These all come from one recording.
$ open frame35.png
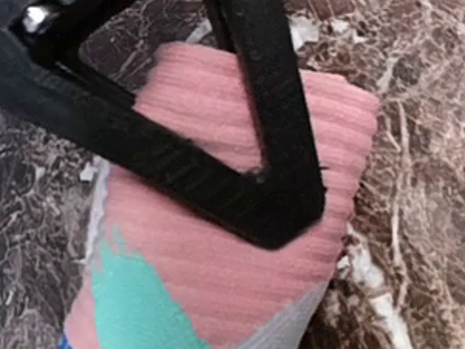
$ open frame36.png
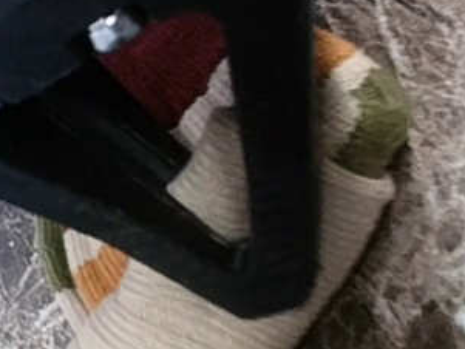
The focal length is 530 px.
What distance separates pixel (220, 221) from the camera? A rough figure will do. approximately 3 inches
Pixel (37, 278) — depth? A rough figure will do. approximately 6 inches
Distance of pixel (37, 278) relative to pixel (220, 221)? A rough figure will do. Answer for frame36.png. approximately 4 inches
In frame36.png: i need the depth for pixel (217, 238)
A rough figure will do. approximately 3 inches
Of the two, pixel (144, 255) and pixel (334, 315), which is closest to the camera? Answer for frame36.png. pixel (144, 255)
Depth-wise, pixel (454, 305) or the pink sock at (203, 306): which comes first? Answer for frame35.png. the pink sock at (203, 306)
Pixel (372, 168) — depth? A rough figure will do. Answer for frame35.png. approximately 6 inches
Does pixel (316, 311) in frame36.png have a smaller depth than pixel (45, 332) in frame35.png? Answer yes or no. yes
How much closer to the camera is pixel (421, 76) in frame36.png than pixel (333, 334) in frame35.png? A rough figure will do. 1 inch
